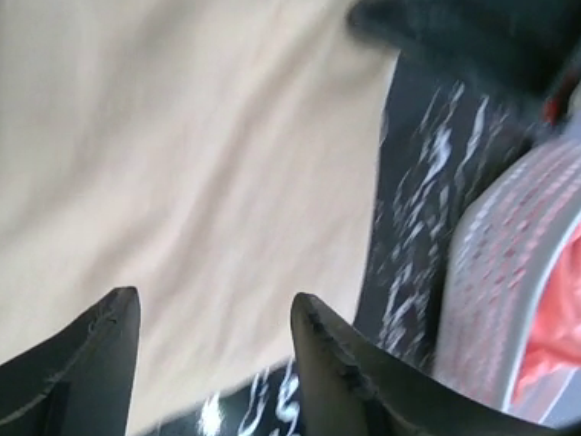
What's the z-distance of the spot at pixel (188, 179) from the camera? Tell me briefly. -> Close to 0.231 metres.
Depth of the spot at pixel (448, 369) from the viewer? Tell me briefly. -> It's 0.597 metres away.
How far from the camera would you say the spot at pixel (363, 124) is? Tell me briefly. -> Its depth is about 0.314 metres.
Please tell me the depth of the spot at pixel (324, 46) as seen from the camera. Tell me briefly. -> I'd say 0.269 metres.
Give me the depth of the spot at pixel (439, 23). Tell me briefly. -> That's 0.245 metres.
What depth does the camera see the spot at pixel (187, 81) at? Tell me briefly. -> 0.214 metres.
